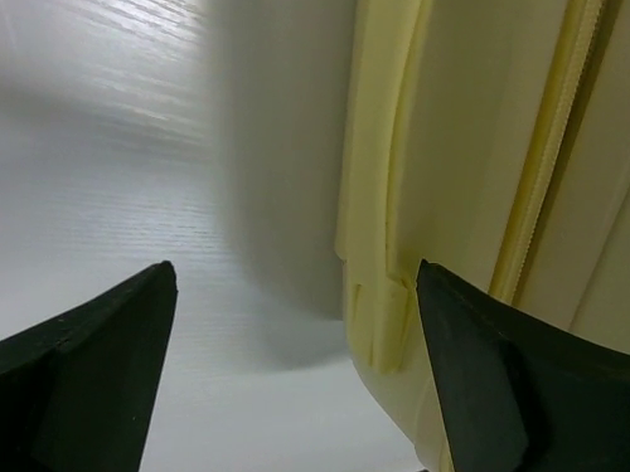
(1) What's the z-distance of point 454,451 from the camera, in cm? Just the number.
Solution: 11.7
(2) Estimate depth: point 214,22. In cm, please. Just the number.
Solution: 18.6
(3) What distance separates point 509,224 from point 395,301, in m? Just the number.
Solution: 0.058
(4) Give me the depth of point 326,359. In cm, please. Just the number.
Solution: 32.5
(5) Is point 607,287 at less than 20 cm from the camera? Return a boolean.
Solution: True
